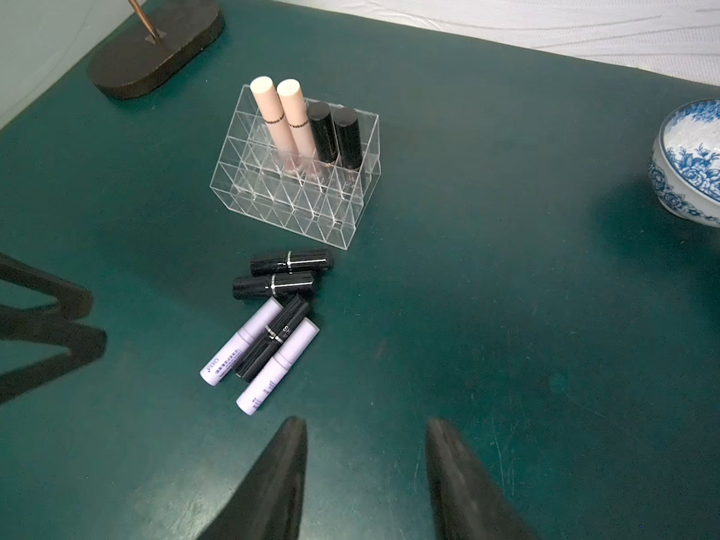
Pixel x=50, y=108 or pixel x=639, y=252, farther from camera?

pixel x=50, y=108

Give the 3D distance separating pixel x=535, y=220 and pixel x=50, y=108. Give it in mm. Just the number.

668

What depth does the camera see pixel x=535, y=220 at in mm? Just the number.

304

